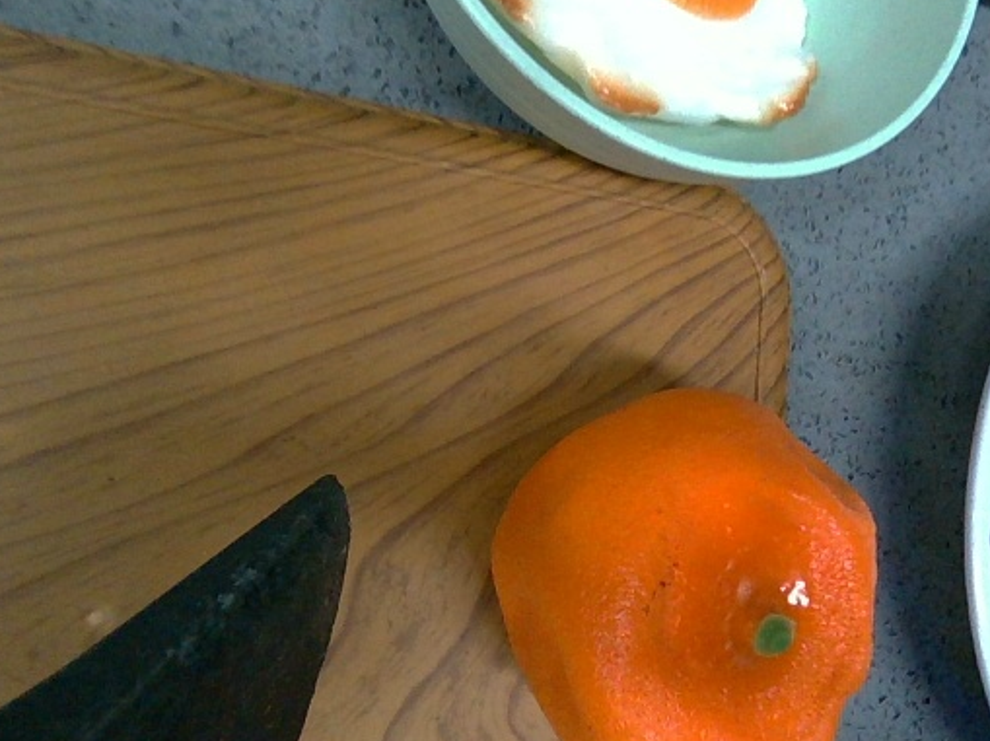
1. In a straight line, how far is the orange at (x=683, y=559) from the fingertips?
0.023 meters.
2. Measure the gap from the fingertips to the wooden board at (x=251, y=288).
0.098 meters.
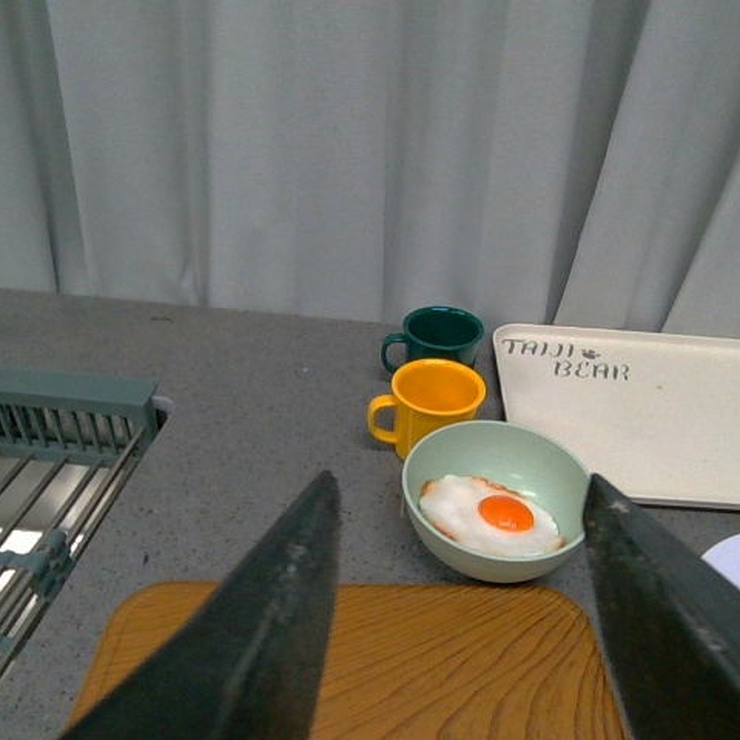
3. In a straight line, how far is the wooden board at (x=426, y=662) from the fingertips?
0.292 meters.
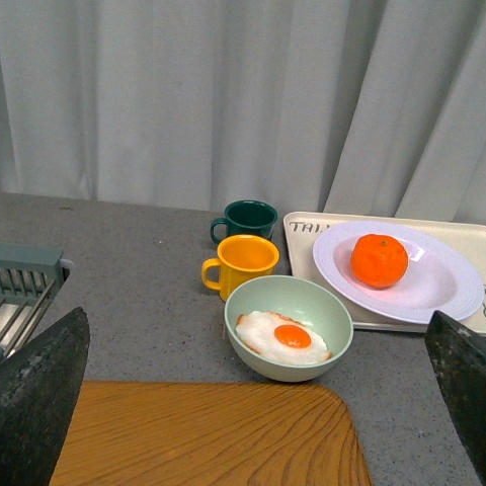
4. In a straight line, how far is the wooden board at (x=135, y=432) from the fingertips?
0.297 meters.
